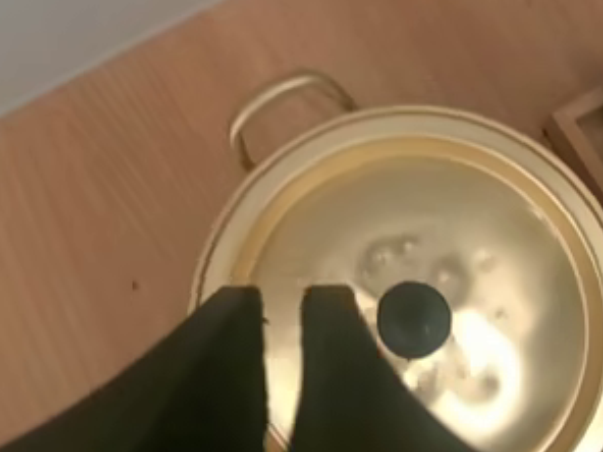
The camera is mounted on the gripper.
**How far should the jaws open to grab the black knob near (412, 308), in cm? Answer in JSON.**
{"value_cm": 2.6}

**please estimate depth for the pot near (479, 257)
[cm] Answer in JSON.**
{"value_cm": 30.7}

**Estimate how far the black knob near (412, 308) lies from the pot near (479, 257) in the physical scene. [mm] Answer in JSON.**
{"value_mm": 42}

